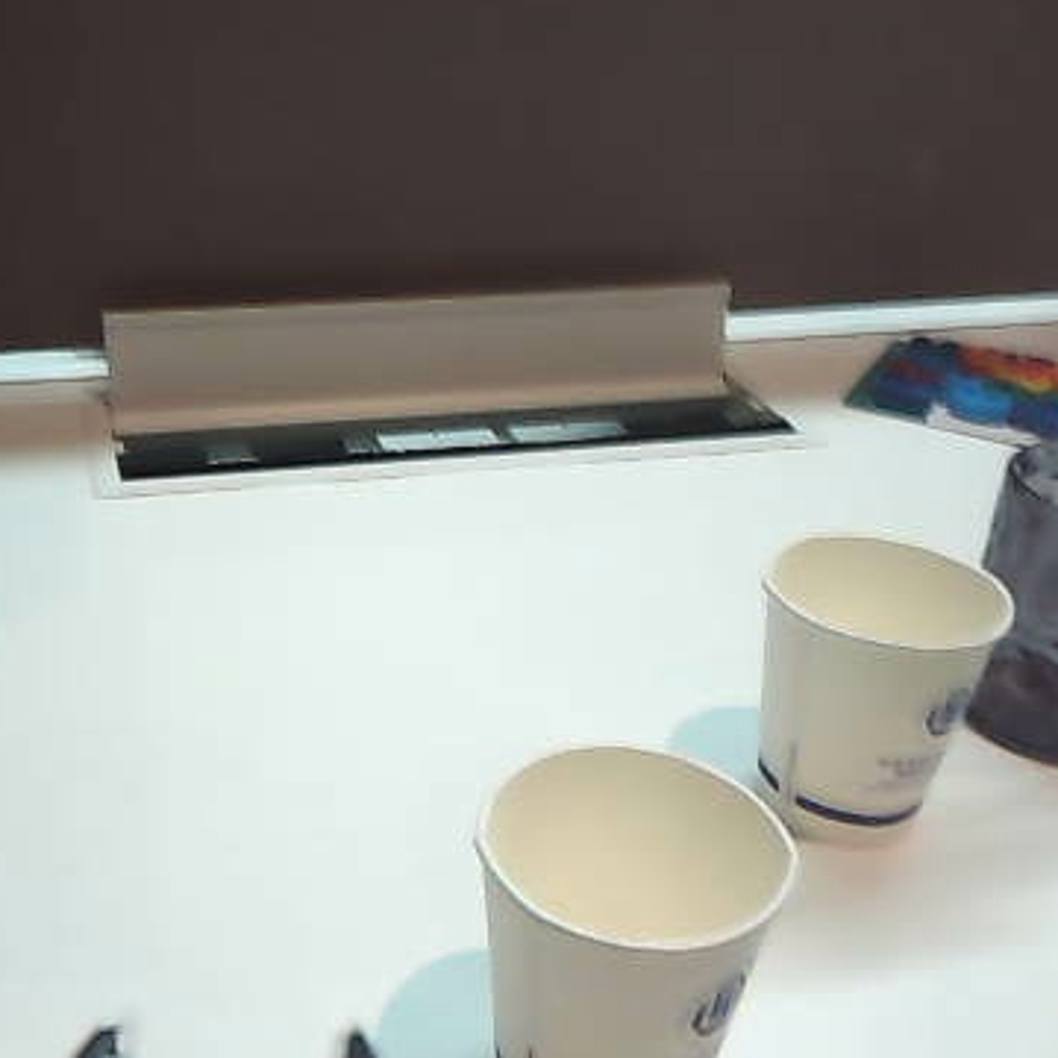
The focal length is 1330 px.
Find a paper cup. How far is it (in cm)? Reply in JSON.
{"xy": [639, 877], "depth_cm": 36.2}
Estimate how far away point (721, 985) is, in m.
0.306
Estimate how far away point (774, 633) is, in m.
0.431
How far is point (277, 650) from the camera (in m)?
0.541
